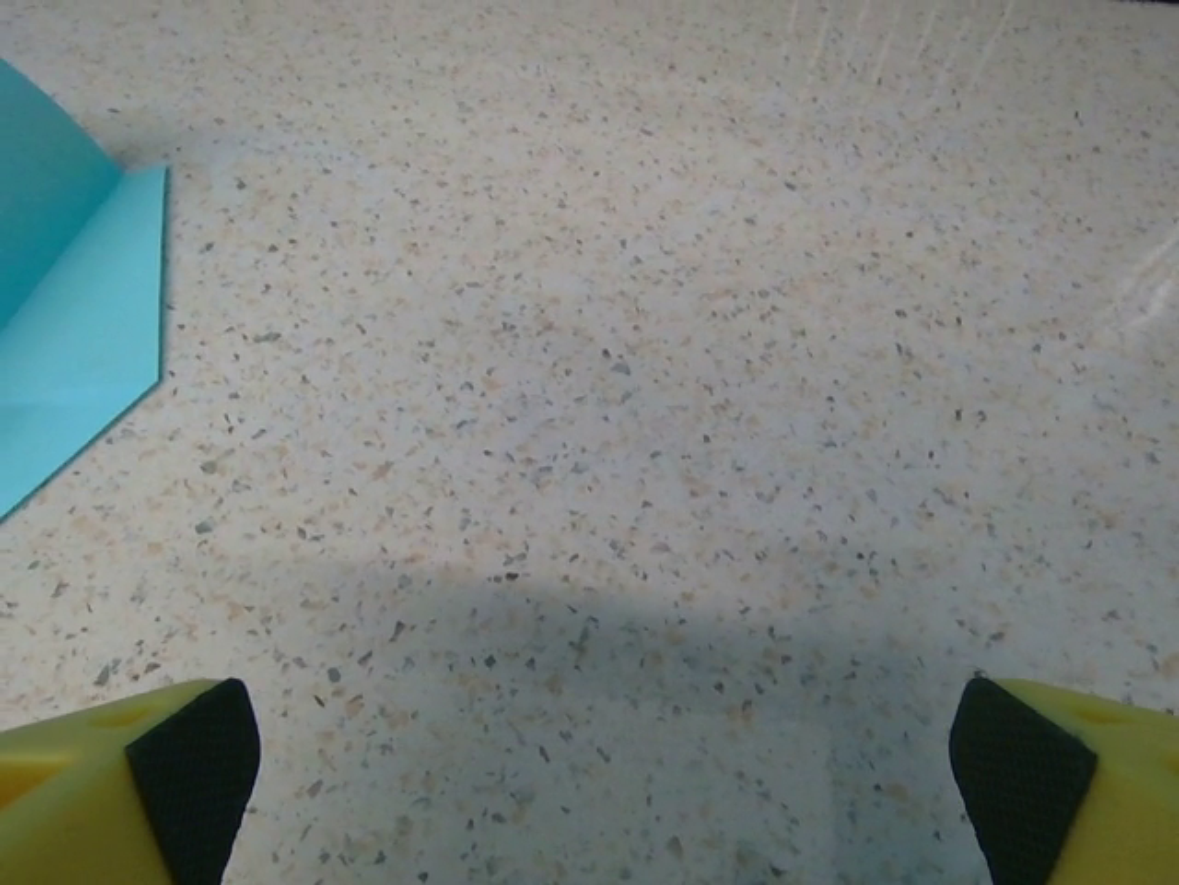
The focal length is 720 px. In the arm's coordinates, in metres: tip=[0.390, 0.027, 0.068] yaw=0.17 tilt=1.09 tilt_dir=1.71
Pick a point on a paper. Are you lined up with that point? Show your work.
Paper: pixel (80, 220)
Where the gripper would land if lowered straight down: (584, 805)
Gap right in the picture ≈ -0.161 m
Gap up in the picture ≈ 0.165 m
Picture right, in the arm's axes = (cos(yaw), sin(yaw)) = (cos(0.17), sin(0.17)) = (0.986, 0.169)
Picture up, in the arm's axes = (-sin(yaw), cos(yaw)) = (-0.169, 0.986)
Move = gap right × picture right + gap up × picture up = -0.161 × (0.986, 0.169) + 0.165 × (-0.169, 0.986) = (-0.187, 0.135) m
New position = tip + move = (0.390, 0.027) + (-0.187, 0.135) = (0.203, 0.162) m
Distance to move = √((-0.187)² + 0.135²) = 0.231 m
Lined up (within 0.02 m)? 0.231 ≥ 0.02, so no
